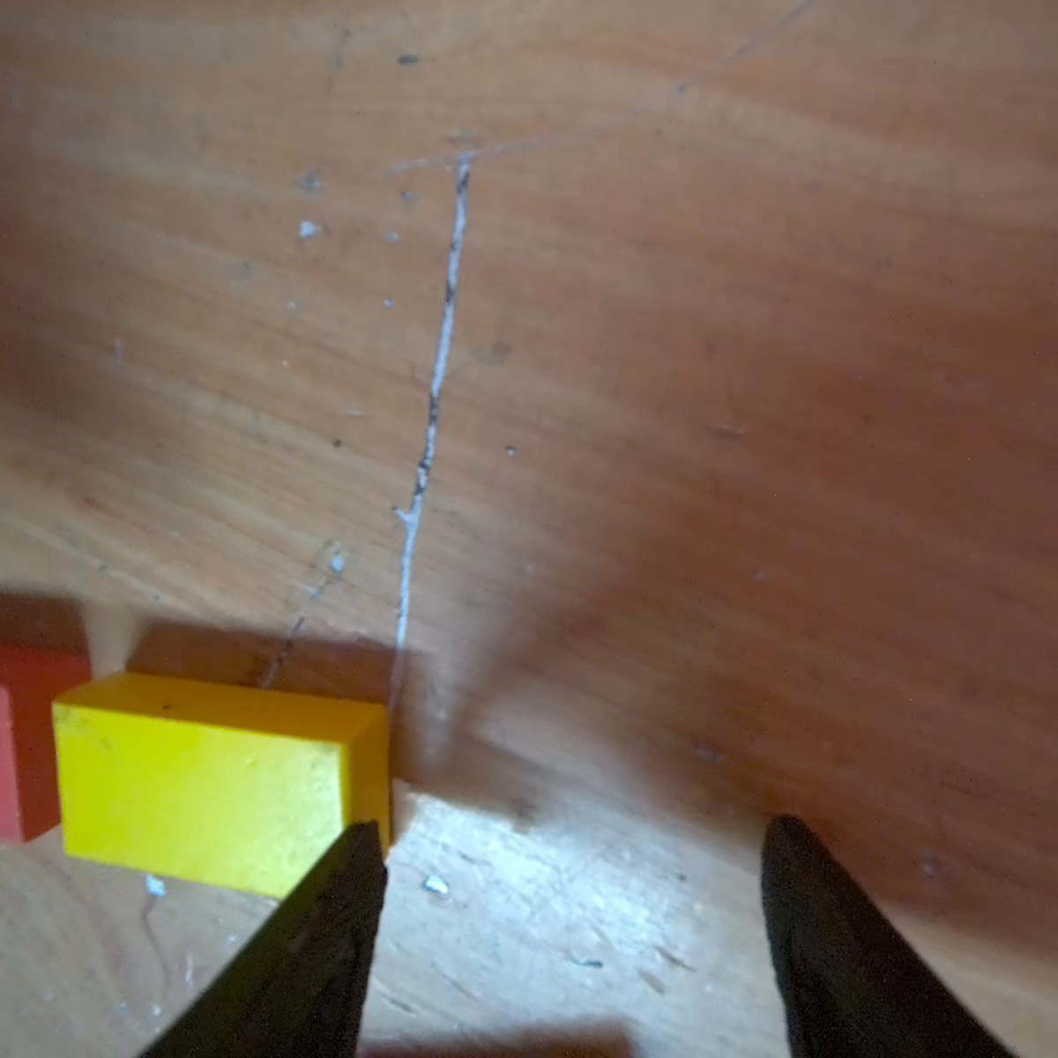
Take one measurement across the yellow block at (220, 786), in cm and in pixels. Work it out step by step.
Real size ~ 5.9 cm
Endpoints: (58, 766), (389, 808)
Apparent size = sqrt((389 - 58)**2 + (808 - 766)**2) = 334 px
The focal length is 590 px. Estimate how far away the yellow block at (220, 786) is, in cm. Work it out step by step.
Distance = focal length * real size / apparent size = 590 * 5.9 / 334 = 10.4 cm
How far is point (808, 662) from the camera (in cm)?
9.6
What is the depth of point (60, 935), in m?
0.14
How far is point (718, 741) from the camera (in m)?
0.10
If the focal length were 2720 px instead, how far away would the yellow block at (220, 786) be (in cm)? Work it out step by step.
Distance = focal length * real size / apparent size = 2720 * 5.9 / 334 = 48.0 cm
